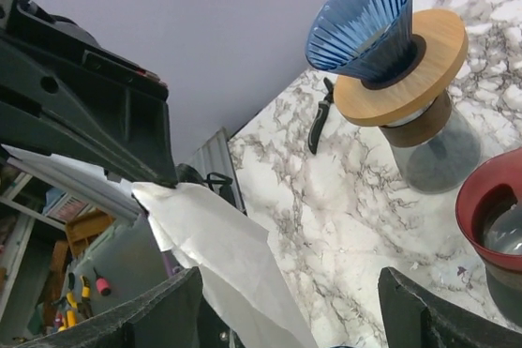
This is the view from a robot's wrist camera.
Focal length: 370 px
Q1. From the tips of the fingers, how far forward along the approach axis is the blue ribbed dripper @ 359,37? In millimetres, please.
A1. 248 millimetres.

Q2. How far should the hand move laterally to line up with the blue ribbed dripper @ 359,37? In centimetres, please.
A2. Right: 5.6 centimetres.

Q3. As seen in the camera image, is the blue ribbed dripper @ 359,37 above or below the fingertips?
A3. Above.

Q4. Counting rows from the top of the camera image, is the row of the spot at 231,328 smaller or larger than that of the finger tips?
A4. Larger.

